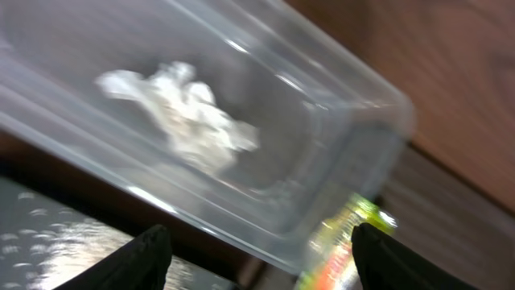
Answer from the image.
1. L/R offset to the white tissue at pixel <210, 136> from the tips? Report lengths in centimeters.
4cm to the left
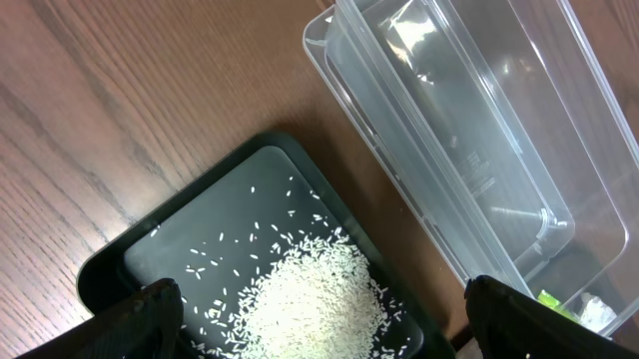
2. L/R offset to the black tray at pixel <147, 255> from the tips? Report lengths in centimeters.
14cm to the left
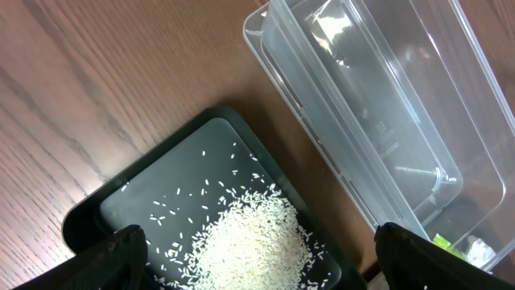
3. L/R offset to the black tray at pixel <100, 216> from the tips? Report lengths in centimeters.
16cm to the left
